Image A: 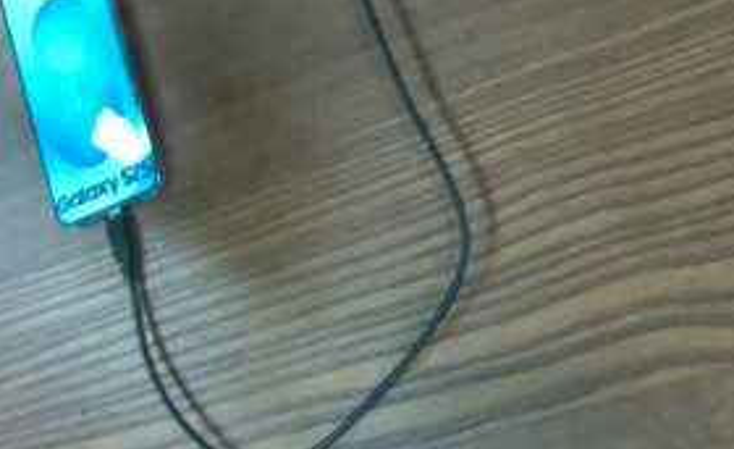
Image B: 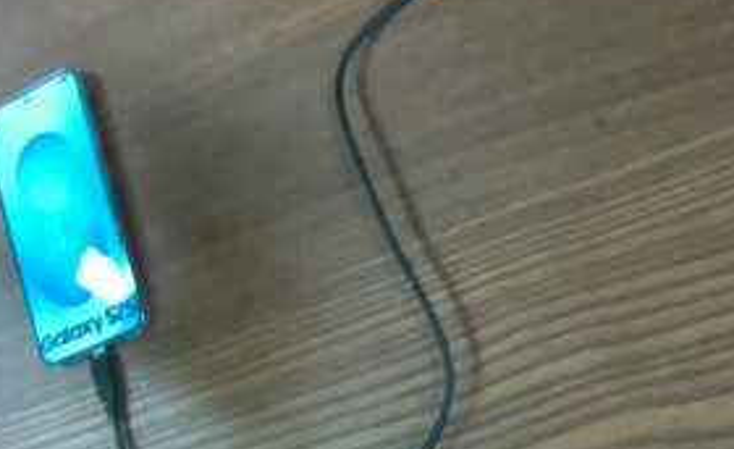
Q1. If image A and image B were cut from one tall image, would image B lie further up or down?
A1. up

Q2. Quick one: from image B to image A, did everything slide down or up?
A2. up

